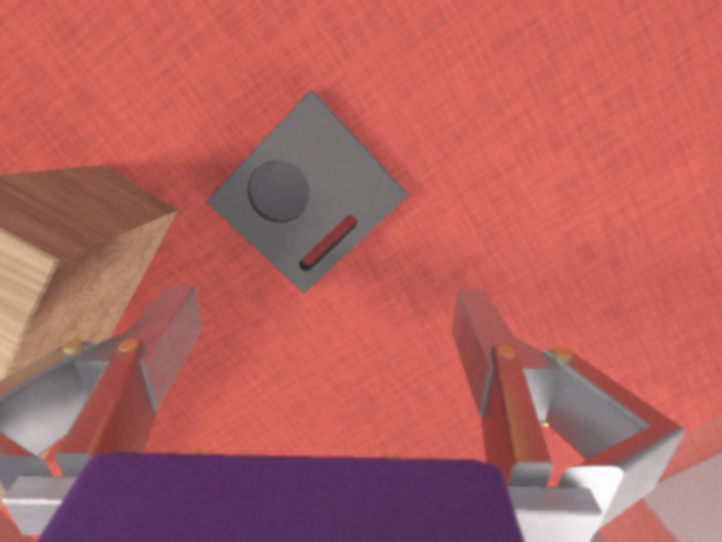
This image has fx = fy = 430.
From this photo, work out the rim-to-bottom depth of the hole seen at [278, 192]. ~0.3 in
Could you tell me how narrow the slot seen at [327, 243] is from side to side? ~0.3 in
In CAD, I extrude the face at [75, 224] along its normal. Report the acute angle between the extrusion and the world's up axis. ~90 degrees
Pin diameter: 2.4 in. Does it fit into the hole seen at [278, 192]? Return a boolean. false
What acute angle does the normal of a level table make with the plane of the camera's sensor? ~73 degrees
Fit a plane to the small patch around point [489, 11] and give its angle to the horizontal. ~0 degrees
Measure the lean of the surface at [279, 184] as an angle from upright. ~90 degrees
